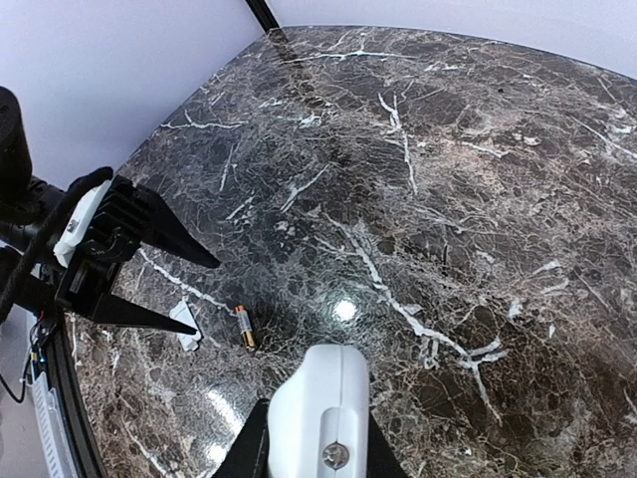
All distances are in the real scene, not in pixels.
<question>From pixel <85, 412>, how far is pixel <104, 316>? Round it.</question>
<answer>10 inches</answer>
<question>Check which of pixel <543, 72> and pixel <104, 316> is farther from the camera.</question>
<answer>Pixel <543, 72></answer>
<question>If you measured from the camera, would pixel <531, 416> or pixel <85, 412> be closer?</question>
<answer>Pixel <531, 416></answer>
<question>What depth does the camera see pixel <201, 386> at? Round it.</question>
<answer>11 inches</answer>
